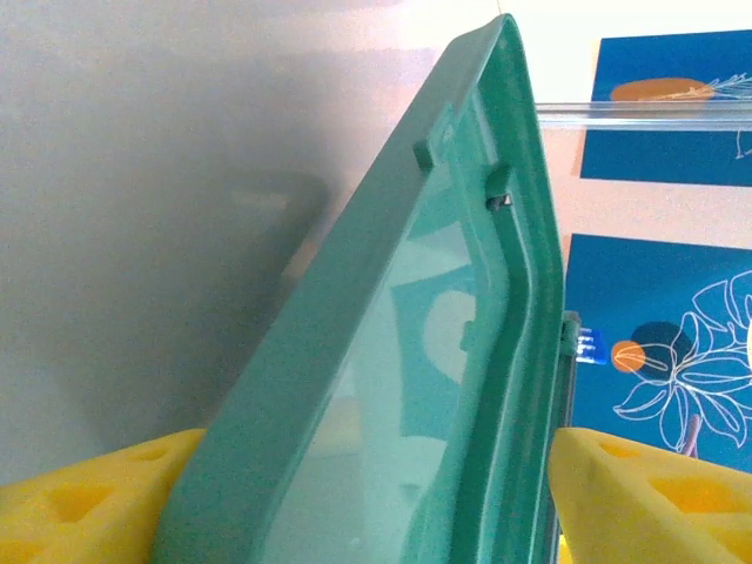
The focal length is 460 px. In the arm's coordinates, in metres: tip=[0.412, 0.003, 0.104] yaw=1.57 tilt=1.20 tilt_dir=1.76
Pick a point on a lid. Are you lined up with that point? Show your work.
Lid: at (400, 354)
Going straight down, the gripper lands at: (87, 380)
Offset right in the image ≈ 0.056 m
Offset up in the image ≈ -0.004 m
Image right, in the arm's axes = (cos(yaw), sin(yaw)) = (cos(1.57), sin(1.57)) = (0.001, 1.000)
Image up, in the arm's axes = (-sin(yaw), cos(yaw)) = (-1.000, 0.001)
Move = offset right × image right + offset up × image up = 0.056 × (0.001, 1.000) + (-0.004) × (-1.000, 0.001) = (0.004, 0.056) m
New position = tip + move = (0.412, 0.003) + (0.004, 0.056) = (0.416, 0.059) m
Length of the move = √(0.004² + 0.056²) = 0.056 m
Lined up (within 0.02 m)? 0.056 ≥ 0.02, so no
